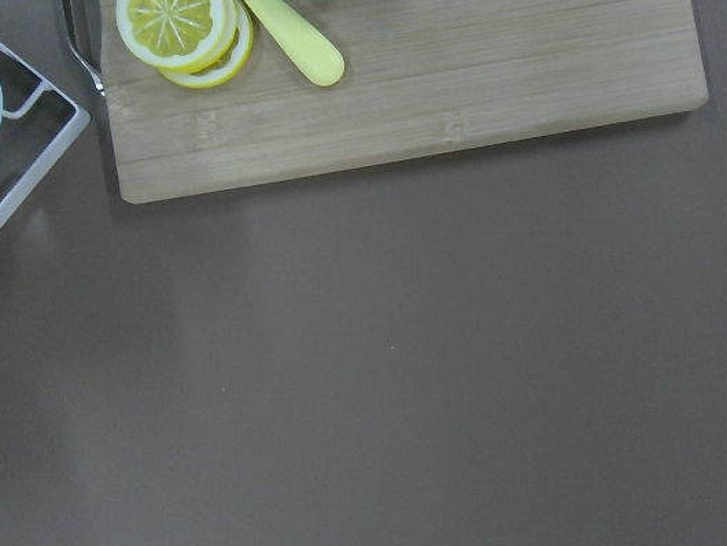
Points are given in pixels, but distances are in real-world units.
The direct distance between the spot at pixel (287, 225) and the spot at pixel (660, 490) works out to 26 cm.
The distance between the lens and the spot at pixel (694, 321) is 36 cm.
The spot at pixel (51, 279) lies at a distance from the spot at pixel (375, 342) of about 19 cm.
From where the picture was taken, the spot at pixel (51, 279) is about 37 cm away.
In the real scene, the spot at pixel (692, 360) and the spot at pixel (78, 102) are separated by 38 cm, point to point.
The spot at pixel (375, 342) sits 36 cm from the camera.
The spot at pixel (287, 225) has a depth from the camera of 37 cm.
